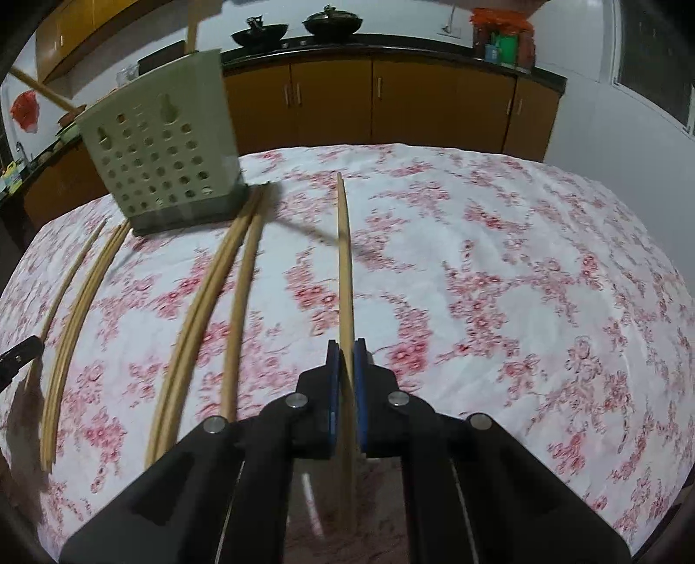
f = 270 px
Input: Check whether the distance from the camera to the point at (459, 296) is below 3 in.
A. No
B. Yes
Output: A.
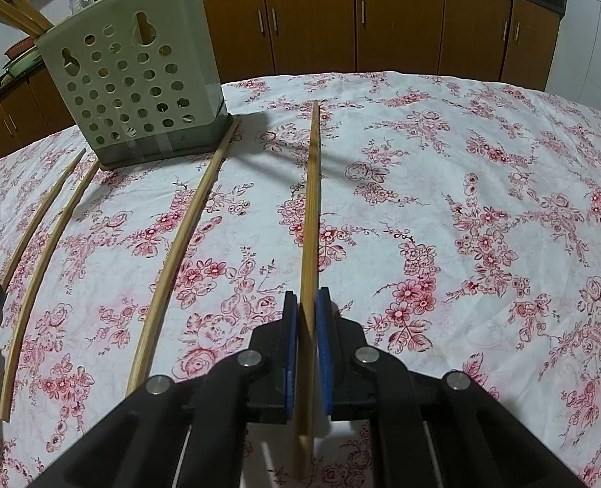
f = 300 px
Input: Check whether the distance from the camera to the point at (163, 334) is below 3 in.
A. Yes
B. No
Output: B.
